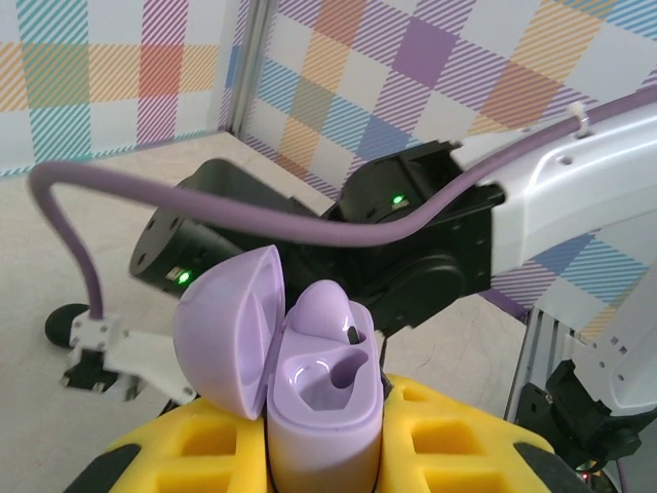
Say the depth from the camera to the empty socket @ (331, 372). Depth: 79 mm.
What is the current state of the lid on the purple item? Open
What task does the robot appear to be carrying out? The robot appears to be handling an earbud case, possibly to insert or remove an earbud.
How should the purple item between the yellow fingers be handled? Grip gently and keep it upright
